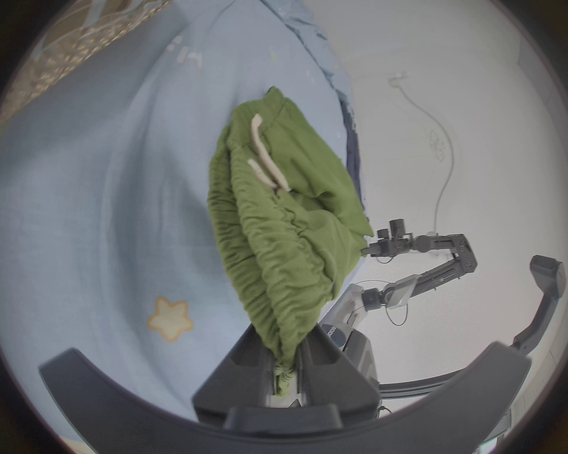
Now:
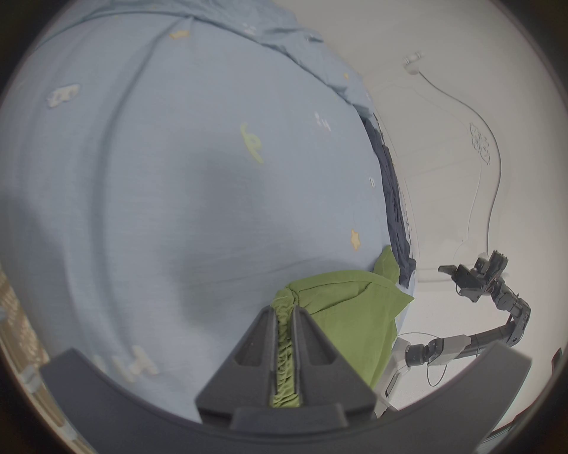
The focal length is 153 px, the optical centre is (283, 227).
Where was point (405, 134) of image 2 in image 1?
[374, 128]
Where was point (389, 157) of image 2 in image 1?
[356, 139]
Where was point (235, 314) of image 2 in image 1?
[253, 92]
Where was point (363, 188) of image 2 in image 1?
[330, 128]
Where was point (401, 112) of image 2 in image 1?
[375, 112]
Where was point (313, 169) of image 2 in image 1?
[300, 87]
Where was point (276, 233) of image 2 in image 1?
[278, 87]
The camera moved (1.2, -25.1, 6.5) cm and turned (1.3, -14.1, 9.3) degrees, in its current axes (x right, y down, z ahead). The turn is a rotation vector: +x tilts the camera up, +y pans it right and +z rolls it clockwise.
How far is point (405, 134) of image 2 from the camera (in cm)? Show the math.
Match in image 1: (374, 128)
Lens distortion: too large to triangulate
Depth by eye ~ 66.7 cm
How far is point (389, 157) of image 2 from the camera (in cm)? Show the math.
Match in image 1: (356, 139)
Lens distortion: too large to triangulate
Depth by eye ~ 63.5 cm
